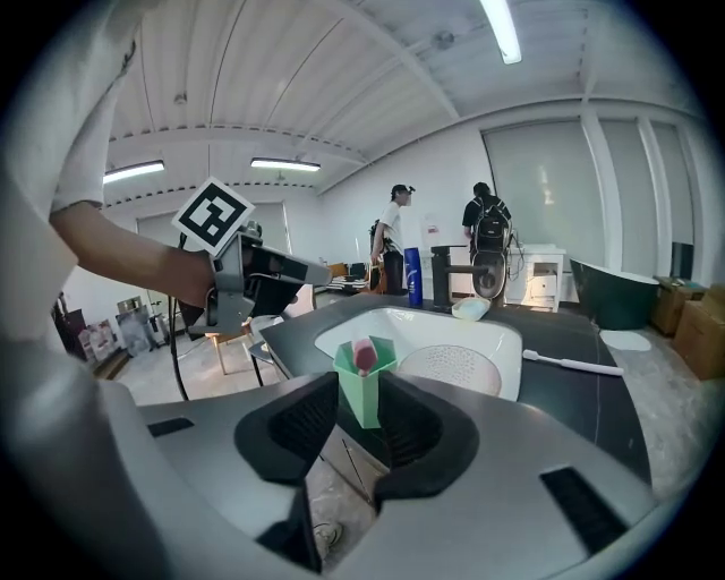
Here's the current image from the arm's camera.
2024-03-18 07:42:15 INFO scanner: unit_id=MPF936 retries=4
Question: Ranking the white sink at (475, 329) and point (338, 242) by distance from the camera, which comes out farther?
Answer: Point (338, 242).

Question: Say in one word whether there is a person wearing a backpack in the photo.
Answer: Yes

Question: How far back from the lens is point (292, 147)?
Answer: 208 centimetres.

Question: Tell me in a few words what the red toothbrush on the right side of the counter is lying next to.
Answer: It's white, not red, and lies beside the sink.

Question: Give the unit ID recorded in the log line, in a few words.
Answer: The unit ID is MPF936.

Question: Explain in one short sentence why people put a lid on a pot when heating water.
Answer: A lid traps heat, so the water boils sooner.

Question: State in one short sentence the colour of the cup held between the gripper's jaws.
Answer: The cup is light green.

